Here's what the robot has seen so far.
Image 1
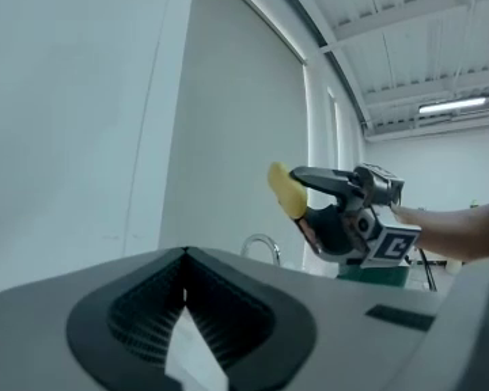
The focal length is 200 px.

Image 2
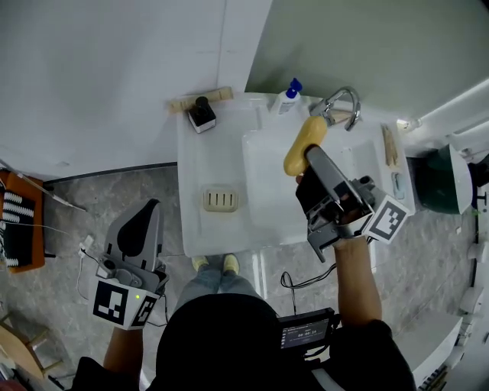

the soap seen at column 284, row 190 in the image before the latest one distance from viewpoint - 0.309 meters
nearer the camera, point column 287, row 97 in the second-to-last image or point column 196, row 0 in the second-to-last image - Point column 196, row 0 in the second-to-last image
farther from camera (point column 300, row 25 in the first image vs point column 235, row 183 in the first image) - Point column 300, row 25 in the first image
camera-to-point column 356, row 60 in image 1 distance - 2.034 meters
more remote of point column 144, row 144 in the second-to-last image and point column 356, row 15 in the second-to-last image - Point column 356, row 15 in the second-to-last image
